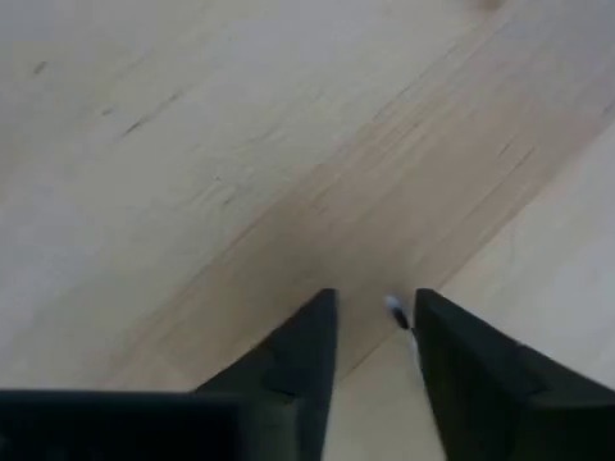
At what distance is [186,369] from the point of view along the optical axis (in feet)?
0.349

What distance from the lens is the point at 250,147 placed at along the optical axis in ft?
0.342

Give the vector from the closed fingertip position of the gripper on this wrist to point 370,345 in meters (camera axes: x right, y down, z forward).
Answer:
(0.003, 0.011, 0.002)

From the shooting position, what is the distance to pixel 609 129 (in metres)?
0.117

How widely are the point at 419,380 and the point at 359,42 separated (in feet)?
0.302

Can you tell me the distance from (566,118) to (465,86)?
0.107 feet

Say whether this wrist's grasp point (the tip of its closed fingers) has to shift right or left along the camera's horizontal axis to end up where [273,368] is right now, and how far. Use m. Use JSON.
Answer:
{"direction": "left", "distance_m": 0.020}

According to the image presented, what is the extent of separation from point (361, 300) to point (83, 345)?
0.070m

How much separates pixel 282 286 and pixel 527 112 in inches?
3.26

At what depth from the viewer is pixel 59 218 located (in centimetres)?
10.1

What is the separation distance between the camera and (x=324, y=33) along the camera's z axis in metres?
0.105

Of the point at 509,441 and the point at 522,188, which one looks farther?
the point at 522,188

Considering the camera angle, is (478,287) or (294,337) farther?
(478,287)

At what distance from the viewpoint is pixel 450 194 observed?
0.364 feet

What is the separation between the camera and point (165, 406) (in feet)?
0.113

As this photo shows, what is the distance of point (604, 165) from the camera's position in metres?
0.117

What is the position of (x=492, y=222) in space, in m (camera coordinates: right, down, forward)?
(0.052, -0.002, 0.113)

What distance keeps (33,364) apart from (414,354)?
9.7 cm

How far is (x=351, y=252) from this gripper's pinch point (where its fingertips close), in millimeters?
15

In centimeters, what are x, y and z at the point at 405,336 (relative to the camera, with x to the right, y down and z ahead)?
(2.7, 2.9, 11.2)

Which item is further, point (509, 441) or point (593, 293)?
point (593, 293)

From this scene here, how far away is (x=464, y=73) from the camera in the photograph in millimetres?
109

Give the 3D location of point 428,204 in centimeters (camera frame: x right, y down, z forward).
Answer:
(3.3, -0.7, 11.1)

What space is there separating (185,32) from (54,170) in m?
0.046

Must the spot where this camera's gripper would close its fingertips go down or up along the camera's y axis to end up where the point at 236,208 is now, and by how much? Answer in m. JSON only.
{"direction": "up", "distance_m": 0.026}
